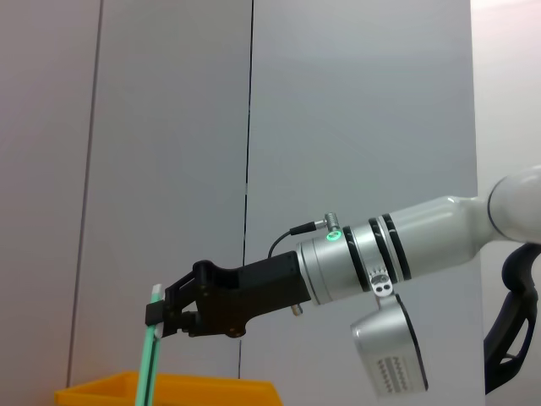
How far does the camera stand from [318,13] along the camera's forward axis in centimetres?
100.6

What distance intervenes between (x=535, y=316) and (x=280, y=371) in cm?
149.0

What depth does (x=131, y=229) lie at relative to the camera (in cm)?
66.5

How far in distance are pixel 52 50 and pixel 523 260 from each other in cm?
189.9

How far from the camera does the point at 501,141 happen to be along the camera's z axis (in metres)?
2.427

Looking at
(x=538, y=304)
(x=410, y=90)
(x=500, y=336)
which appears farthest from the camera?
(x=538, y=304)

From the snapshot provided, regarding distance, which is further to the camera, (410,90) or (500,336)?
(500,336)

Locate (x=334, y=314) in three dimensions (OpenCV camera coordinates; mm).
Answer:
(120, 188, 891)

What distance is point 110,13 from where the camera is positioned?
2.113ft

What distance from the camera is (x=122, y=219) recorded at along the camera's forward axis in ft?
2.132

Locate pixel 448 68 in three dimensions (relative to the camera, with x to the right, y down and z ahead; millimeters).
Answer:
(323, -241, 916)

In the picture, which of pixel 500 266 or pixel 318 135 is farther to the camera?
pixel 500 266

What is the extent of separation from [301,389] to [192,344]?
0.224 metres

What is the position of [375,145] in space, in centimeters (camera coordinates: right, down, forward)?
(19.8, -10.8, 92.4)

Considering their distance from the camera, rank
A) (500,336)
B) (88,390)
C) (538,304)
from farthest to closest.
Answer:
1. (538,304)
2. (500,336)
3. (88,390)

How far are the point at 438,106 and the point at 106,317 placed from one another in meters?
0.648

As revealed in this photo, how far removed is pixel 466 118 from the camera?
2.924 ft

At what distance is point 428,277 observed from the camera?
862 millimetres

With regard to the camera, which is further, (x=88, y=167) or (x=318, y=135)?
(x=318, y=135)

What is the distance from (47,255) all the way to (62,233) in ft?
0.100

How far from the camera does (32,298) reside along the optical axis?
1.711ft

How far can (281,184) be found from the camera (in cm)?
95.7

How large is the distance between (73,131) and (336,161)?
1.627ft
